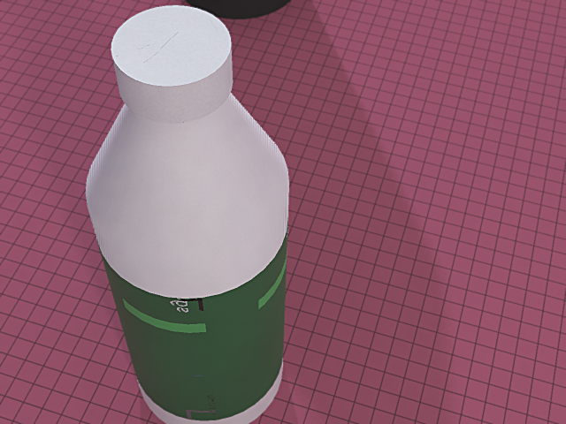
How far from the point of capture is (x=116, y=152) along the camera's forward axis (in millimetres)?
226

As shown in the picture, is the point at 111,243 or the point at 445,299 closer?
the point at 111,243

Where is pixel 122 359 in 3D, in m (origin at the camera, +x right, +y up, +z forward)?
(-0.069, -0.063, 0.350)

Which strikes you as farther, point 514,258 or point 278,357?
point 514,258

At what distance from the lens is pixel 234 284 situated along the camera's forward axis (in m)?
0.246

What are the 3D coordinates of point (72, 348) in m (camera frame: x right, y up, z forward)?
(-0.091, -0.059, 0.353)

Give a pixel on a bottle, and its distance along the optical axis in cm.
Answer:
(192, 223), 22.5 cm

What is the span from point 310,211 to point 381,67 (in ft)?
0.362

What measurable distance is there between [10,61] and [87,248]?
0.141 meters

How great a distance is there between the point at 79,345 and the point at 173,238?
0.148 m

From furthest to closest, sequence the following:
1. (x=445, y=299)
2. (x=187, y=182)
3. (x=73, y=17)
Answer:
(x=73, y=17)
(x=445, y=299)
(x=187, y=182)

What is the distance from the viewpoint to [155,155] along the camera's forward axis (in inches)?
8.52

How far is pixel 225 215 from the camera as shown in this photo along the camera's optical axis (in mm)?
227

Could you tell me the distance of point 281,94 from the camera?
447mm

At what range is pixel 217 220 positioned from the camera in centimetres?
22.7

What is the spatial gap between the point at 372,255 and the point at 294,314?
49mm

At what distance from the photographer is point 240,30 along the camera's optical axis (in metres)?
0.478

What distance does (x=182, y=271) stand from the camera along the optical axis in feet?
0.765
